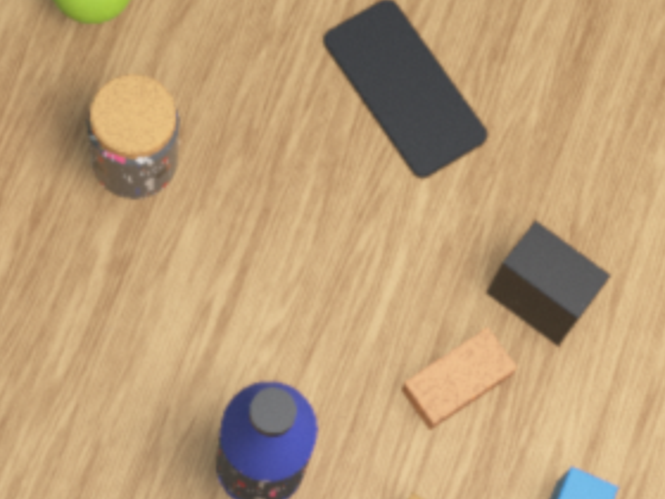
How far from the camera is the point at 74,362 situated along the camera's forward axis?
142.9 centimetres

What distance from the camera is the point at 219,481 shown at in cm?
140.9

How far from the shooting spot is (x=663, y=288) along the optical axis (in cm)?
148.6

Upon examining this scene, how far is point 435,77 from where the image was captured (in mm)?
1516

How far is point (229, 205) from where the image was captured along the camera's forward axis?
1477 millimetres

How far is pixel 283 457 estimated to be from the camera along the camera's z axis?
1286 millimetres
